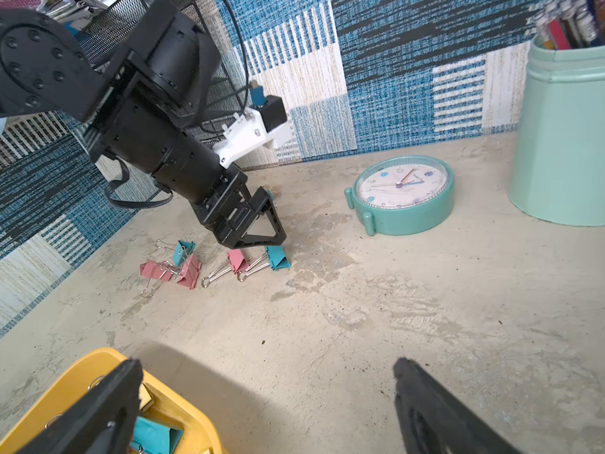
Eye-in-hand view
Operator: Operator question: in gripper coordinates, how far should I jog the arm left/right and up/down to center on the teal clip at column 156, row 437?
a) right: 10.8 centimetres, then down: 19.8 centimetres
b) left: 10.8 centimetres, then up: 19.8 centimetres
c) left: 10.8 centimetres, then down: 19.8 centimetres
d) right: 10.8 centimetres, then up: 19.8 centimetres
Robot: c)
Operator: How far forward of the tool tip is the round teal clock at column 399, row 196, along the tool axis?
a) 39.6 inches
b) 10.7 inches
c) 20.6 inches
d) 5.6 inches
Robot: b)
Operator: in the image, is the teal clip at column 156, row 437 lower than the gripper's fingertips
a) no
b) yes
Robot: b)
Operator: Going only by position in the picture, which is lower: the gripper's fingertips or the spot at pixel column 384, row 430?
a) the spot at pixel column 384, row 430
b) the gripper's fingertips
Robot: a)
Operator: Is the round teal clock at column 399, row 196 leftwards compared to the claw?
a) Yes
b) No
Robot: b)
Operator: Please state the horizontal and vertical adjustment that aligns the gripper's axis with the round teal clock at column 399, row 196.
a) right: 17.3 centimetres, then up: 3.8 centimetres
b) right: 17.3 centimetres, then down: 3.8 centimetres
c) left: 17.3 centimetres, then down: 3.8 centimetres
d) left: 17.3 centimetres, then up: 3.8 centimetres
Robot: b)
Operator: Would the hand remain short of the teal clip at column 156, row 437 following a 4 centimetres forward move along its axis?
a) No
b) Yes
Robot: b)
